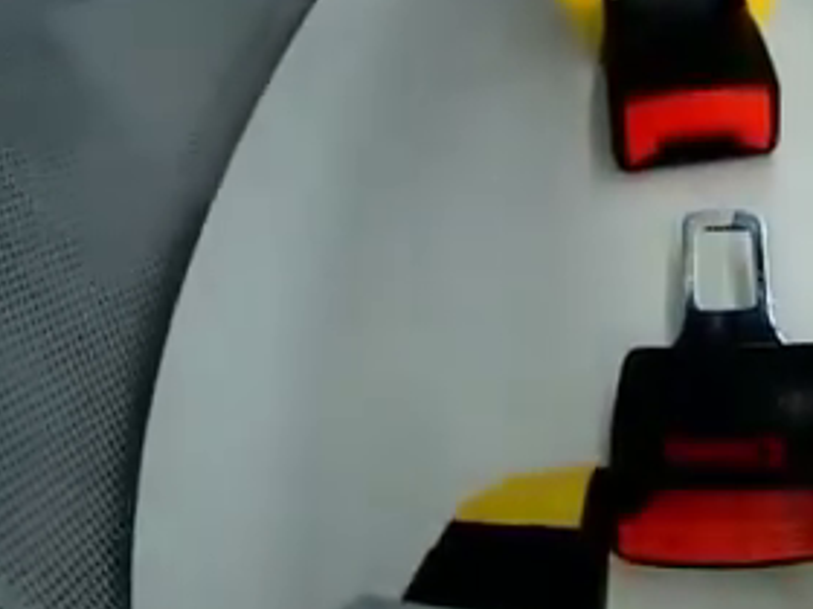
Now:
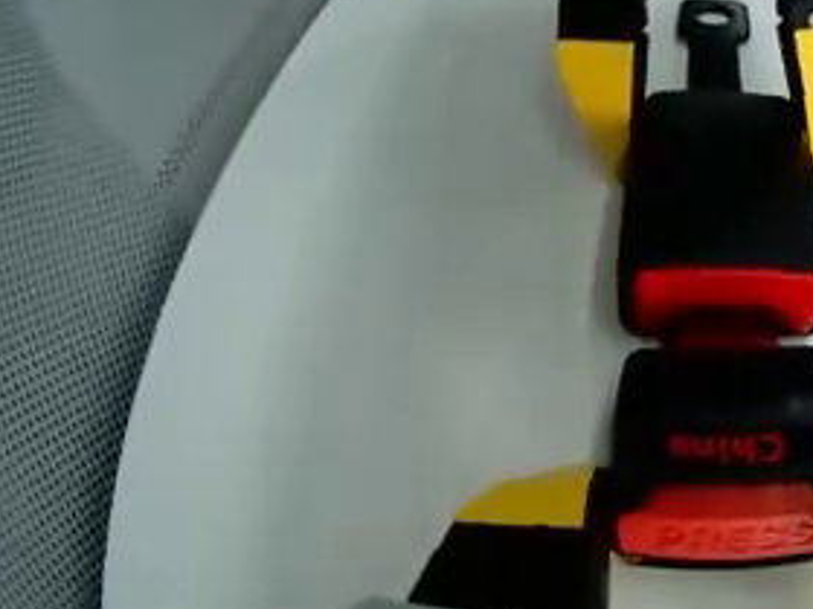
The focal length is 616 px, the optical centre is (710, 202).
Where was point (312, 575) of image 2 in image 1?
[341, 408]
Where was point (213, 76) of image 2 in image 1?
[231, 47]
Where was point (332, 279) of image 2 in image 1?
[357, 172]
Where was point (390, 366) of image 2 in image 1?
[411, 224]
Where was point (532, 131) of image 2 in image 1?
[521, 43]
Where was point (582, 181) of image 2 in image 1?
[565, 71]
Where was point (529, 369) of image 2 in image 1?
[531, 206]
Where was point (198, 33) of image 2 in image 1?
[216, 10]
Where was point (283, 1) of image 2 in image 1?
out of view
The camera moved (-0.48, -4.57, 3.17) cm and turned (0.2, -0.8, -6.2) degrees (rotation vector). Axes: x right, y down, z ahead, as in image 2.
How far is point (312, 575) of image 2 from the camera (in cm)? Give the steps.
Same point in image 1: (341, 408)
Lens distortion: too large to triangulate
Depth ~ 10.5 cm
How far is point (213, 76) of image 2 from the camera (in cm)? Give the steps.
Same point in image 1: (231, 47)
Lens distortion: too large to triangulate
Depth ~ 20.3 cm
